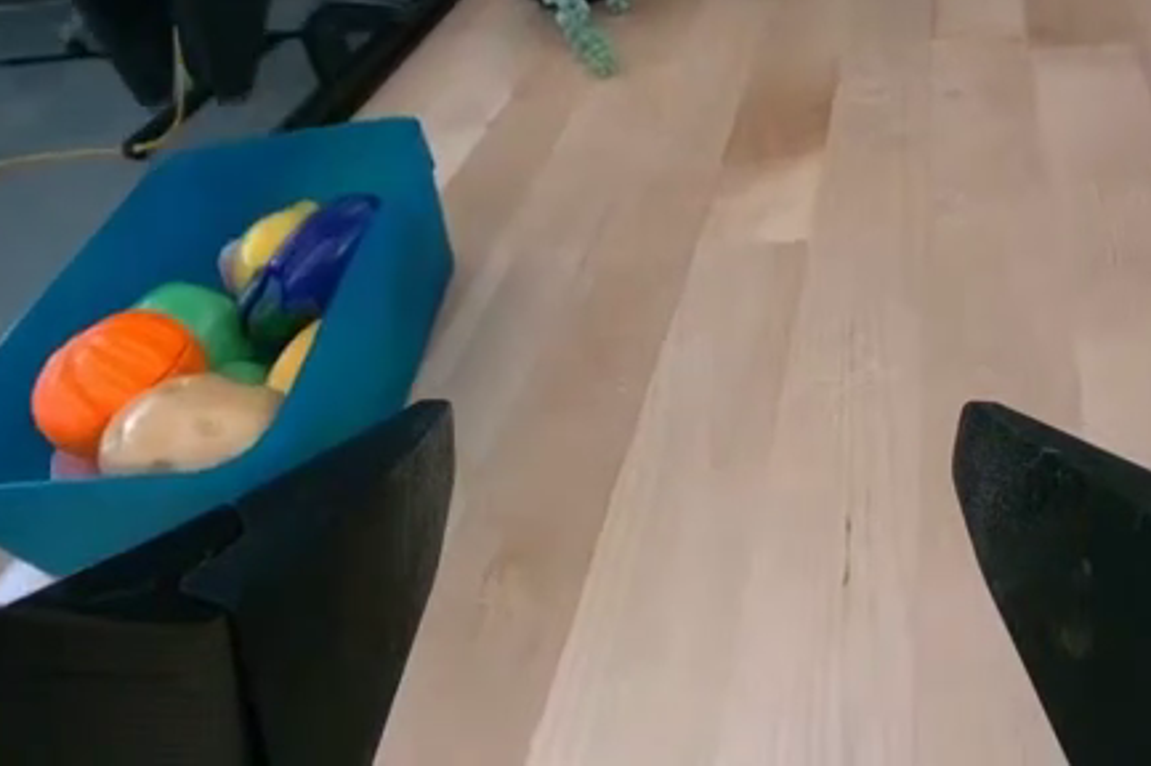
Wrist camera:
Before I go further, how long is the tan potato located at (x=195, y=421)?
~1.8 inches

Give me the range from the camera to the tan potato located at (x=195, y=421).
~9.7 inches

